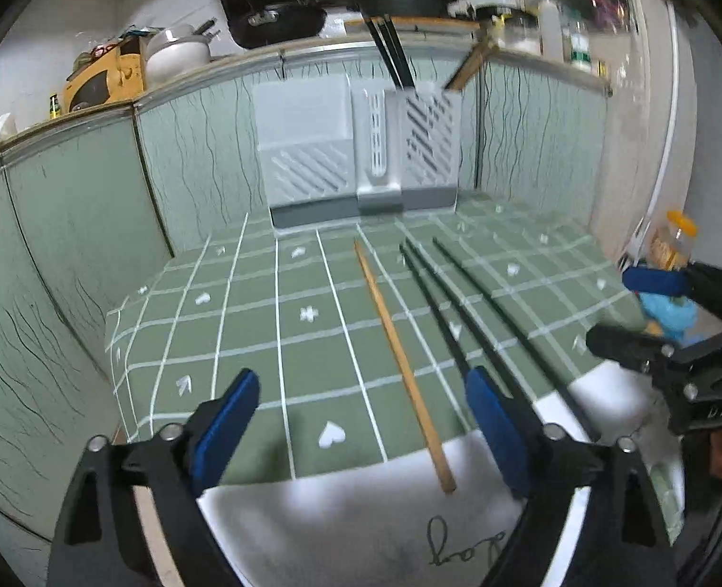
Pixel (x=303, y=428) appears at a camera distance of 5.9 inches.
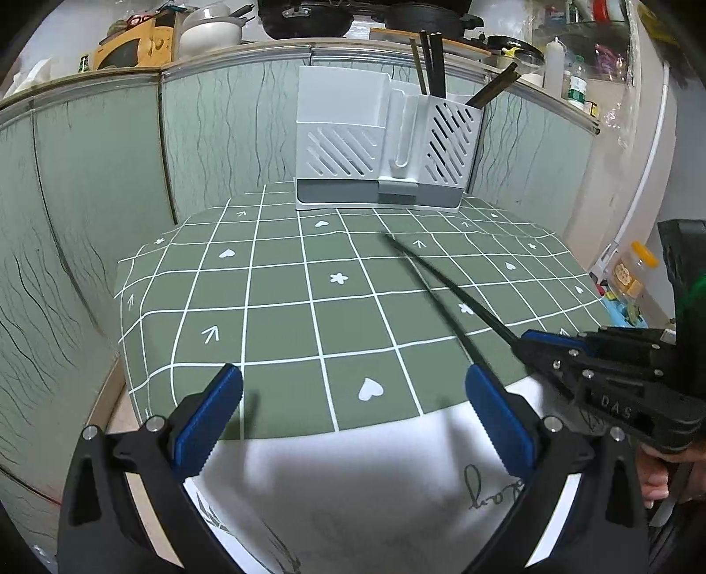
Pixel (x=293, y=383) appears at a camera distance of 5.7 inches.
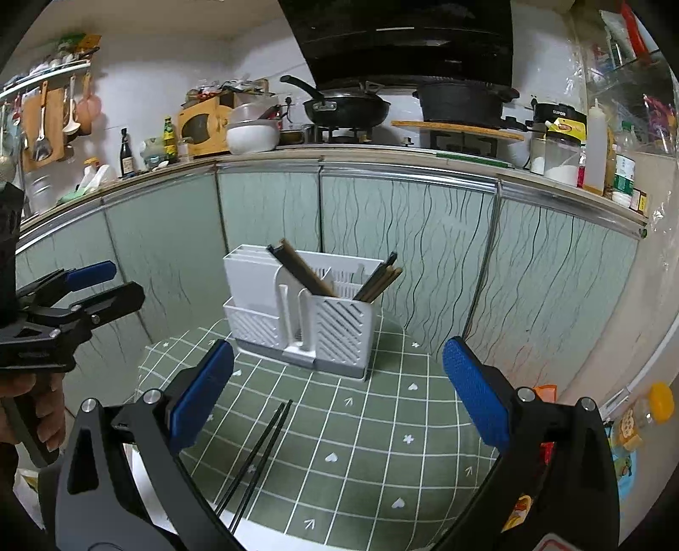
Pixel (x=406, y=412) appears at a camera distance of 13.4 inches.
